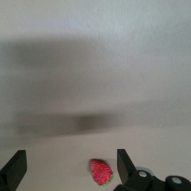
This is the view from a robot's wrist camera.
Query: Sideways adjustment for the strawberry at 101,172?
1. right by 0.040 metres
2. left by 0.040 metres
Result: 1. right by 0.040 metres
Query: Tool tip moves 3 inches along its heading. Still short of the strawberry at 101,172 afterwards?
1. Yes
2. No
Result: 2. No
